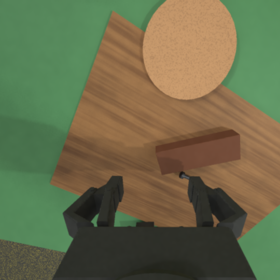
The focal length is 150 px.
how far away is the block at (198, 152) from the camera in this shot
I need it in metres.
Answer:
Approximately 0.158 m
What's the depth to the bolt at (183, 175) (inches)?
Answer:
Approximately 7.2 in
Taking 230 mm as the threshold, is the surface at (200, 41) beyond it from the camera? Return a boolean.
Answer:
False
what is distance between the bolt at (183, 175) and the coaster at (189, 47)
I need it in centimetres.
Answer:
Approximately 14.0 cm
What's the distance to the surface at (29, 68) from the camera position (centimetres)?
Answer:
Approximately 16.6 cm
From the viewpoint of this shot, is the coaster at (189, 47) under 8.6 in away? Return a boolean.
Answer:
True
